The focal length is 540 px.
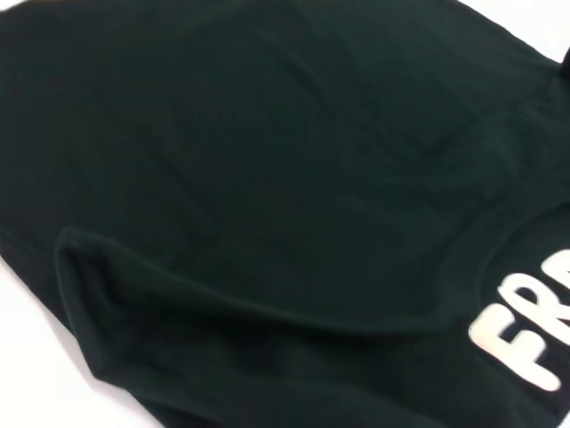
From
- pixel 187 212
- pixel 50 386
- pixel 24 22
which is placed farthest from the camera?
pixel 24 22

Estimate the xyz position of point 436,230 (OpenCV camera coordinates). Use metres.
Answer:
(0.094, 0.008, 0.323)

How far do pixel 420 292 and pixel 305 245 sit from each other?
0.216 feet

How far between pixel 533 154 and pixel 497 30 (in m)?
0.199

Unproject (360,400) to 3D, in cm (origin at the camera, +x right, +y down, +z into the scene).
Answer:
(3.5, 8.0, 23.8)

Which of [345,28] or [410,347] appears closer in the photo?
[410,347]

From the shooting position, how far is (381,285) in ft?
0.937

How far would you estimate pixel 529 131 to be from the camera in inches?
16.30

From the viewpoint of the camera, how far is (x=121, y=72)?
37.3cm

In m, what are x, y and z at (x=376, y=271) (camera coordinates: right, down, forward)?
(0.052, 0.030, 0.292)

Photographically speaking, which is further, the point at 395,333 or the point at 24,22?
the point at 24,22

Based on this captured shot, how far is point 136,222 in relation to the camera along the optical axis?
0.945 ft

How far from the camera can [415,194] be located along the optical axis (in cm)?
34.1

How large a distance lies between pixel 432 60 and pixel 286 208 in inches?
9.28

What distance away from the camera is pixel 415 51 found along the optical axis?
47.1cm

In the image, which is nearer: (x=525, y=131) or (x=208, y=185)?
(x=208, y=185)

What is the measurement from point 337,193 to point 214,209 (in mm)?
78

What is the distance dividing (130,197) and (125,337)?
8.6cm

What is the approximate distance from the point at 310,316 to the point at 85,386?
0.104m

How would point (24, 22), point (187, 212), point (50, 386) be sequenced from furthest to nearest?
point (24, 22) > point (187, 212) > point (50, 386)

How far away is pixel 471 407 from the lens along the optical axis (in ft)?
0.804

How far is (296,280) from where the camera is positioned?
27.8 centimetres

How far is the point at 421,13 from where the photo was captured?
525 mm
